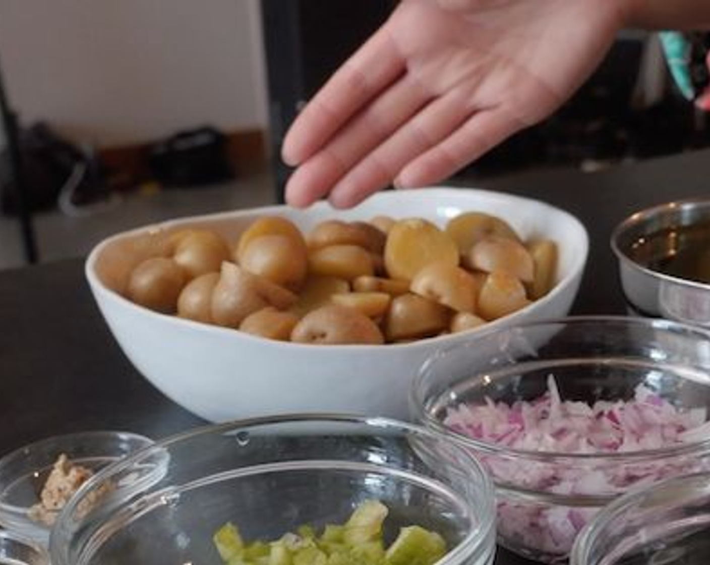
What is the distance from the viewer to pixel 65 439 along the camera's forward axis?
0.62m

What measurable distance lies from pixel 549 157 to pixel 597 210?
65.5 inches

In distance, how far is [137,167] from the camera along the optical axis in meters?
2.99

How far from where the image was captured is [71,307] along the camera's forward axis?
82 cm

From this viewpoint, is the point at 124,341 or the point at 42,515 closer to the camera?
the point at 42,515

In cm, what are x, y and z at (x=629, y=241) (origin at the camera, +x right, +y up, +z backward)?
(16, 2, -72)

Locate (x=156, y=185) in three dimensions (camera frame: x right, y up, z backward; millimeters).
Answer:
(-473, 231, -2934)

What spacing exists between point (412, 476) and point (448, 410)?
0.06 m

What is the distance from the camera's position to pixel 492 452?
487mm

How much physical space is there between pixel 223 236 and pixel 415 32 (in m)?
0.20

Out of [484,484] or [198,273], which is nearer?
[484,484]

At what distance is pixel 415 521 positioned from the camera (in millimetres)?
503

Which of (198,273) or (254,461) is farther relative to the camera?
(198,273)

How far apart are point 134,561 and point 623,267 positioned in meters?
0.31

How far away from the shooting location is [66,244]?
2.59 meters

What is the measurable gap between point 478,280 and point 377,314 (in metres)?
0.06

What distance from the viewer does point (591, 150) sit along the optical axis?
2.56 meters

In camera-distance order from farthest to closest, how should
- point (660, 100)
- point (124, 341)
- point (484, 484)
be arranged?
point (660, 100)
point (124, 341)
point (484, 484)

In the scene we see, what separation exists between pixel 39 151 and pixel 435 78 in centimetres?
209

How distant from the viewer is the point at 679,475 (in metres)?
0.47

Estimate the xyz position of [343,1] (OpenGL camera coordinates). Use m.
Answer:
(-0.02, 0.50, -2.21)

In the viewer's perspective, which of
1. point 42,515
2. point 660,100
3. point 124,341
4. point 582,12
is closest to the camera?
point 42,515

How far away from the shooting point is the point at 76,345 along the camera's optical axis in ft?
2.50
